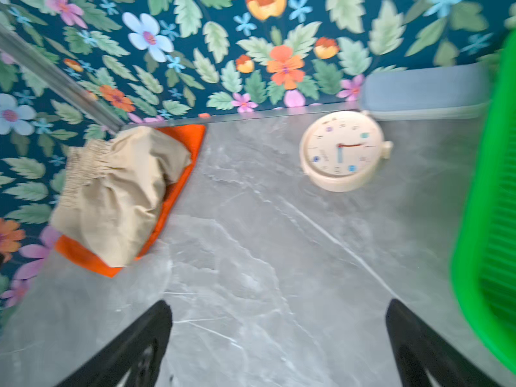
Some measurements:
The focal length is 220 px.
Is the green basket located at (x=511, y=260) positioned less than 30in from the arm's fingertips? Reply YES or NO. YES
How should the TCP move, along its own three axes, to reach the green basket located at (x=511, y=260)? right 10.1in, down 3.3in, forward 4.3in
